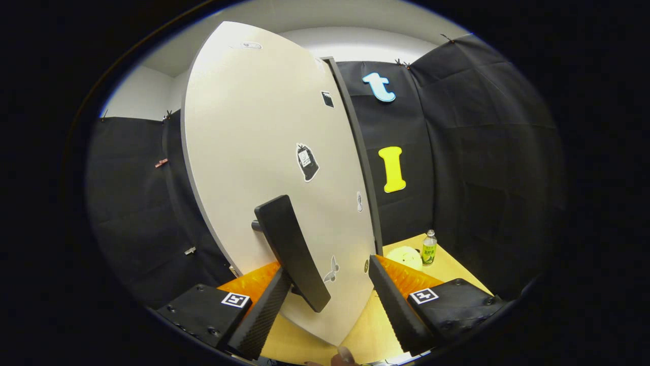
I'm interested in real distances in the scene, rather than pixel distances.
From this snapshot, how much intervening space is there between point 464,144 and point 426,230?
749 mm

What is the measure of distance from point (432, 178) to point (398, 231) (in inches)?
18.55

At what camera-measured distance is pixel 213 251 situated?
31.20 inches

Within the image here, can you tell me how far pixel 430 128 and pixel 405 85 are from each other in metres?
0.377

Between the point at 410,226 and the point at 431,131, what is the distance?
74.6 cm

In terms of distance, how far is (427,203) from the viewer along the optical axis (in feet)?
3.289

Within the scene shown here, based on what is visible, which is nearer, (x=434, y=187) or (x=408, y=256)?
(x=408, y=256)

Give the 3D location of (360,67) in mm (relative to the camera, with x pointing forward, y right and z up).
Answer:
(759, 202, 887)

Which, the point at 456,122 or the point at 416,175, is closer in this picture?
the point at 456,122

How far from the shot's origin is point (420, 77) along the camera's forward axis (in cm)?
72.4

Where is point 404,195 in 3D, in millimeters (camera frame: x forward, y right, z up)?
(978, 482, -45)

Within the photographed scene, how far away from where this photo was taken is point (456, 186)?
81.0 centimetres

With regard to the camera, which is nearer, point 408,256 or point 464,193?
point 408,256

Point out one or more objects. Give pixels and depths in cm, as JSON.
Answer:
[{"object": "drink bottle", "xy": [429, 247], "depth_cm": 56.5}]

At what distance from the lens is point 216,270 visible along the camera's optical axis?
0.791 metres

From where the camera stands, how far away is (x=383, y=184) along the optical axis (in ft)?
3.108

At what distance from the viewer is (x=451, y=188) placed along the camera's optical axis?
33.61 inches

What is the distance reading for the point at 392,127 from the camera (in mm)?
873
